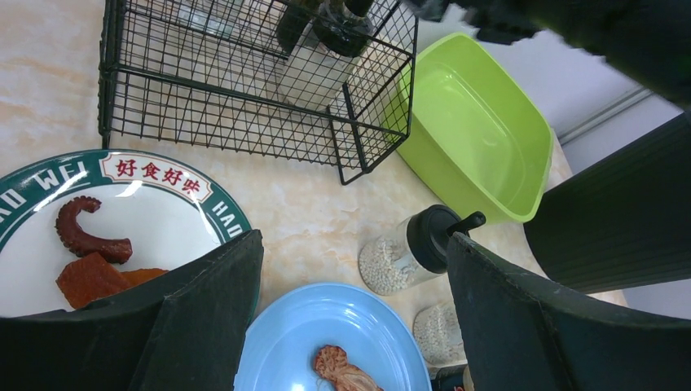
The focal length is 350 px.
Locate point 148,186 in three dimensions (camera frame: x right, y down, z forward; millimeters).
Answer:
(-174, -8, 300)

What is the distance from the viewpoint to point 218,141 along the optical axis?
0.368 metres

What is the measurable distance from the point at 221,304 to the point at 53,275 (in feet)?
0.721

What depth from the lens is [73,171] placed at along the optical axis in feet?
0.879

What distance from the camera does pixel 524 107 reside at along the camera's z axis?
695 mm

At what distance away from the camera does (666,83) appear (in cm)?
16.0

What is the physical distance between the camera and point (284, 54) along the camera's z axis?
1.432ft

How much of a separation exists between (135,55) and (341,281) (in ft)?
1.032

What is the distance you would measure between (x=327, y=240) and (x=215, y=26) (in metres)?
0.264

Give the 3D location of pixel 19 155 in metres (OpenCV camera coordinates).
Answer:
(-0.257, -0.031, 0.269)

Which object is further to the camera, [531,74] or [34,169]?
[531,74]

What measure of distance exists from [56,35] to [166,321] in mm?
389

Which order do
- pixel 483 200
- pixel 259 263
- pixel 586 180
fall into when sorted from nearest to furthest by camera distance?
pixel 259 263 < pixel 483 200 < pixel 586 180

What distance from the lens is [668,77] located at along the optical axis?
6.20 inches

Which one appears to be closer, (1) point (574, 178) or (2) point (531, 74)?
(1) point (574, 178)

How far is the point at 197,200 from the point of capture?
314mm

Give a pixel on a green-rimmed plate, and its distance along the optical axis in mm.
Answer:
(163,175), 305 mm

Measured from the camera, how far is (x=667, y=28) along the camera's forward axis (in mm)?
151
